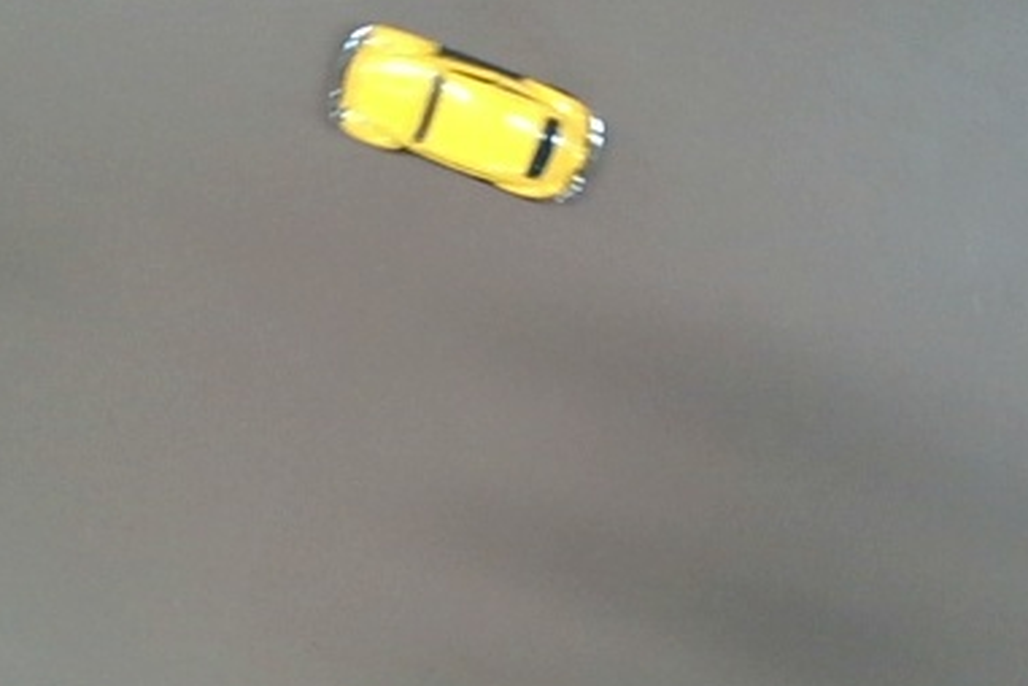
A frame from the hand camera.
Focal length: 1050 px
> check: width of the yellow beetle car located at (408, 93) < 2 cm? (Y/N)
N
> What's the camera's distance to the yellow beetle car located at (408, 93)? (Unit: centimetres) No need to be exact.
42
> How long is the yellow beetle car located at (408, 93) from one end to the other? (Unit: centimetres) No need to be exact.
11
